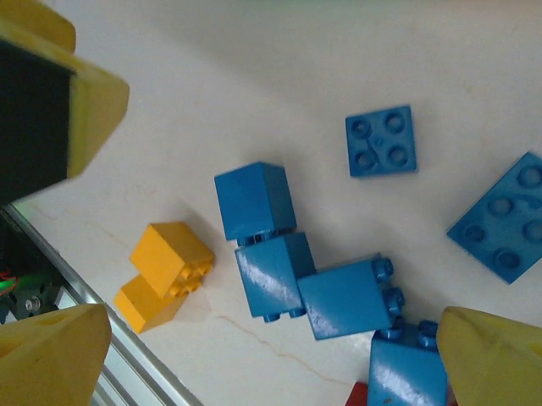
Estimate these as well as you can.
Input: In this image, how far are the gripper's fingertips from the small blue brick at column 378, row 135, in millimeters? No need to be exact. Write numbers in words.
Output: One hundred ten millimetres
